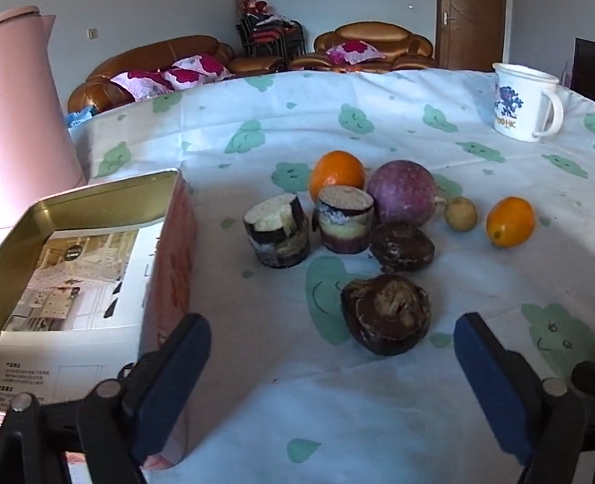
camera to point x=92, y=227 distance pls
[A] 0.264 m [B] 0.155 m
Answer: [A] 0.264 m
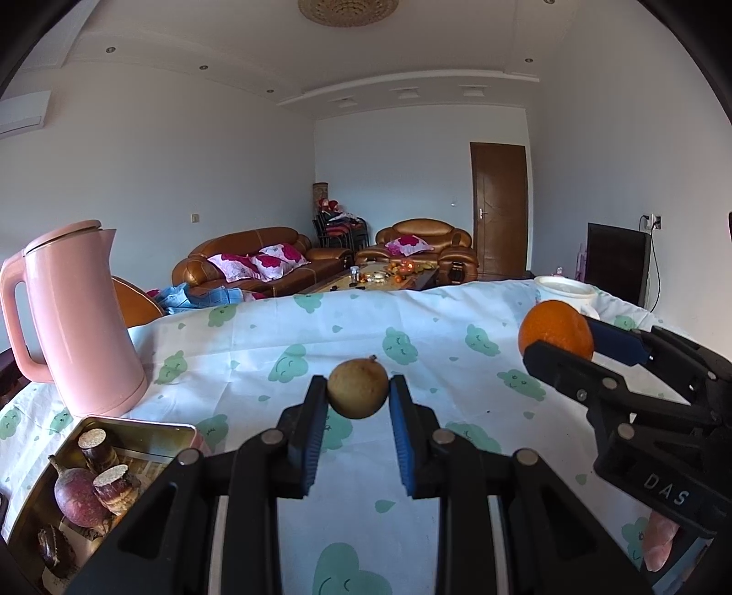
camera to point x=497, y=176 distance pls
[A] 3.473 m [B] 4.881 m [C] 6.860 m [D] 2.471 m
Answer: [A] 3.473 m
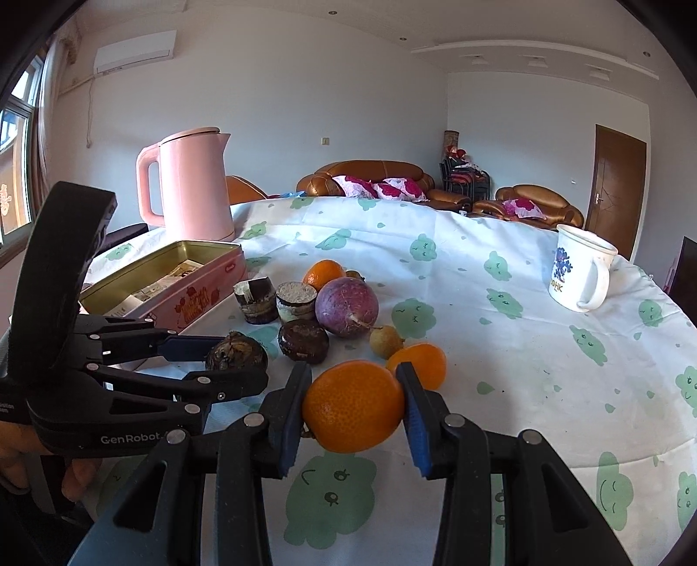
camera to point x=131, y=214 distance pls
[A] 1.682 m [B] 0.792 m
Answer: [A] 1.682 m
